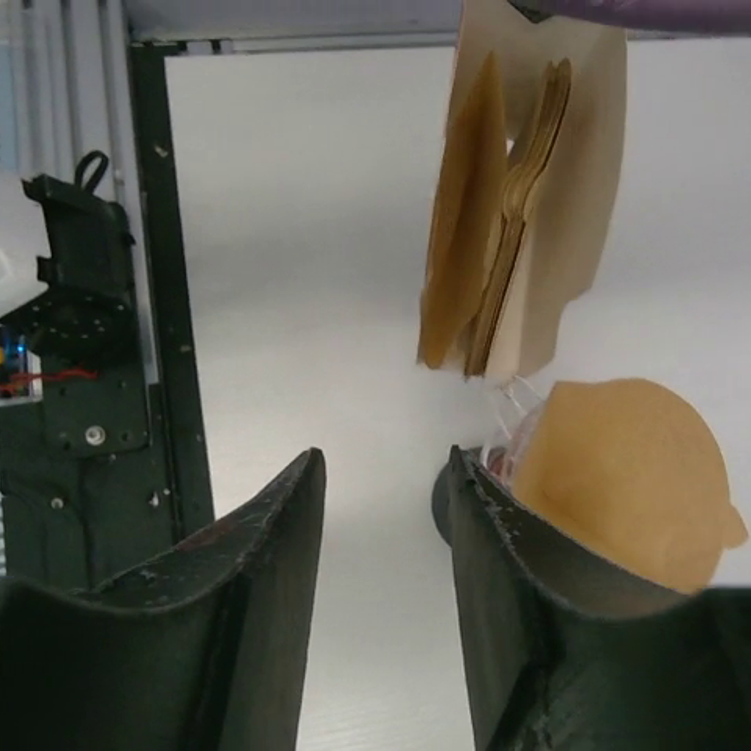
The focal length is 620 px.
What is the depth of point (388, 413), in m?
0.491
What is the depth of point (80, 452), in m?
0.439
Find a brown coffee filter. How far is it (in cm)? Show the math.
Pixel: (623, 465)
Opposite edges: (538, 422), (747, 532)
Size in the image = sqrt((747 - 538)**2 + (532 - 422)**2) = 236 px
True size ~ 10.2 cm
Distance from the camera = focal length * true size / size in the image = 620 * 10.2 / 236 = 26.8 cm
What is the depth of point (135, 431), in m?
0.449
